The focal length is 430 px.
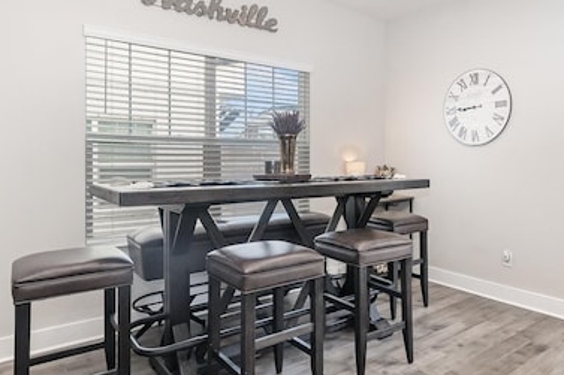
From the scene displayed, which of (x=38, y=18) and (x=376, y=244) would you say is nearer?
(x=376, y=244)

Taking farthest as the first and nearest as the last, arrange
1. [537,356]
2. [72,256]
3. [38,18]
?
[38,18]
[537,356]
[72,256]

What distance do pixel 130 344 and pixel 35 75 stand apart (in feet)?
6.00

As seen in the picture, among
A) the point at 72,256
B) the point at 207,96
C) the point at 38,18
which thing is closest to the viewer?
the point at 72,256

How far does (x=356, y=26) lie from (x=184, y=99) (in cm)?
200

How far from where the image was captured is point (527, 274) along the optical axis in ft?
10.8

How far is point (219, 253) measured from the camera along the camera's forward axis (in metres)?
2.10

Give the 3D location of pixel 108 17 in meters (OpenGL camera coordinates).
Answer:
(-1.15, 1.17, -3.13)

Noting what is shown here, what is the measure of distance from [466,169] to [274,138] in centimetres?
177

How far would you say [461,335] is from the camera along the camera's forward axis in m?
2.85

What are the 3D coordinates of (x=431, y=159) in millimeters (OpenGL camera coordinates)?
(1498, 285, -4097)

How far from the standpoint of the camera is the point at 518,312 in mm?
3195

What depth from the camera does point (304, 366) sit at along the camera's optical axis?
2.56 m

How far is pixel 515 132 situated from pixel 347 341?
2.15 m

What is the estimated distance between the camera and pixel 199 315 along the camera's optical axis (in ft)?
9.93

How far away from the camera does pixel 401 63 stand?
4.37 metres

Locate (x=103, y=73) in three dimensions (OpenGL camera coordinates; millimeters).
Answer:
(-1174, 785, -3156)

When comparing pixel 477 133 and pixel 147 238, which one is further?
pixel 477 133

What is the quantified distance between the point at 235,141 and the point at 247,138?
0.37ft

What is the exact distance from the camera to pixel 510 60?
10.8 feet

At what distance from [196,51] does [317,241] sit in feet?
6.03

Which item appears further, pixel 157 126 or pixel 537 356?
pixel 157 126

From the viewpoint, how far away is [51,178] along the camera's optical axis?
3038 mm
